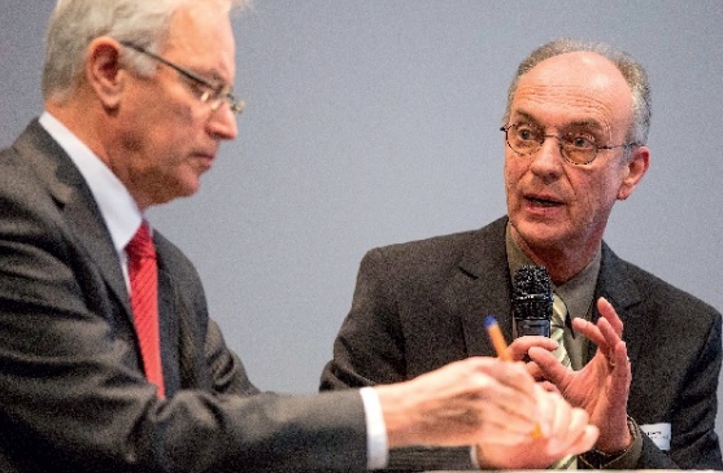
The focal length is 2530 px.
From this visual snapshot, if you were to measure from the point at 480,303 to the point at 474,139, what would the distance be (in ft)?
3.96

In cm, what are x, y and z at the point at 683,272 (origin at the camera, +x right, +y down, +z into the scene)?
(93, 11, 733)

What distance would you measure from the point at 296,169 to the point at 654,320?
121cm

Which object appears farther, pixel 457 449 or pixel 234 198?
pixel 234 198

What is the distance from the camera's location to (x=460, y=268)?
6.06m

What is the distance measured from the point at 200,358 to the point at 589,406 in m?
0.94

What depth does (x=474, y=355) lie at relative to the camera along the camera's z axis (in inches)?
227

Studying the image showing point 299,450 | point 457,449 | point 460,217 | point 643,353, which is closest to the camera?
point 299,450

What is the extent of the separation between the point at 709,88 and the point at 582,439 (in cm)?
348

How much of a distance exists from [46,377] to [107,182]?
59cm

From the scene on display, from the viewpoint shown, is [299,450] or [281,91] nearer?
[299,450]

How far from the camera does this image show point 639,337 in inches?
236

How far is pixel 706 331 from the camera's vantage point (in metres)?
6.08

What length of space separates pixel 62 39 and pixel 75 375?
30.8 inches

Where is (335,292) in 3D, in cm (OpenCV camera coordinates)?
(-7, 15, 684)

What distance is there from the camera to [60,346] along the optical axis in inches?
141

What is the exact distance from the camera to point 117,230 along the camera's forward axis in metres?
4.11

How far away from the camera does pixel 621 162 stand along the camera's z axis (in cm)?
621

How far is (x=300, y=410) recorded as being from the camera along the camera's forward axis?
3.68 m

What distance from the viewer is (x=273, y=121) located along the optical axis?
6.81 metres

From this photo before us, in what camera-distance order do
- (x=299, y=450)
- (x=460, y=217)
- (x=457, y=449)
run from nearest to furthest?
(x=299, y=450) < (x=457, y=449) < (x=460, y=217)

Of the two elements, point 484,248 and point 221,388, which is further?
point 484,248

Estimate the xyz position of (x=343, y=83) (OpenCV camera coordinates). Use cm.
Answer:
(-5, -42, 691)
